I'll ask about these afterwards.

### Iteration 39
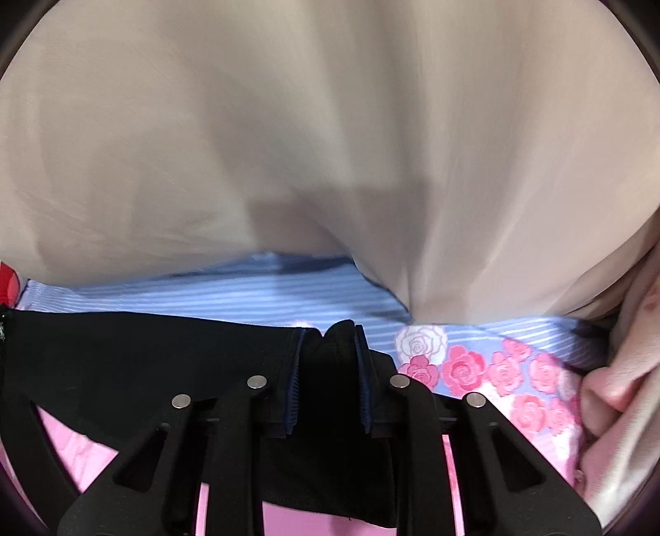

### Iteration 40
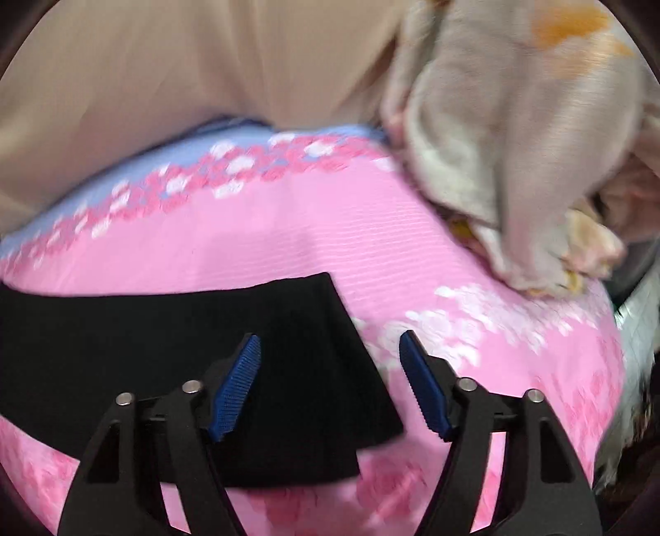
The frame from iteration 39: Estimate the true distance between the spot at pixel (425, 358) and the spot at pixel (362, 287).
Approx. 0.070 m.
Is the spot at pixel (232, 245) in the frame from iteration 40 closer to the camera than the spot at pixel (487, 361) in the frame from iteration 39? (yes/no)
No.
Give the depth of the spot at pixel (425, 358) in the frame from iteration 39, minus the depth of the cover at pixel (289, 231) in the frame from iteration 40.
-0.067 m.
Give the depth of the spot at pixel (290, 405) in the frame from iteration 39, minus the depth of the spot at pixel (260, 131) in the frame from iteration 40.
-0.286 m.
